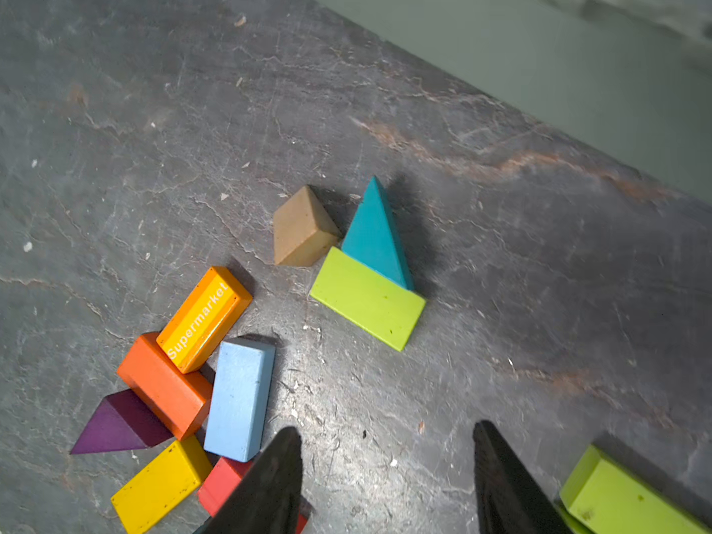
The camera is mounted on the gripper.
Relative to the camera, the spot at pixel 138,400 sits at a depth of 220 millimeters.
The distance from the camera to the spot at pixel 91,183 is 263 millimeters.
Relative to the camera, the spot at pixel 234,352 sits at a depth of 204 millimeters.
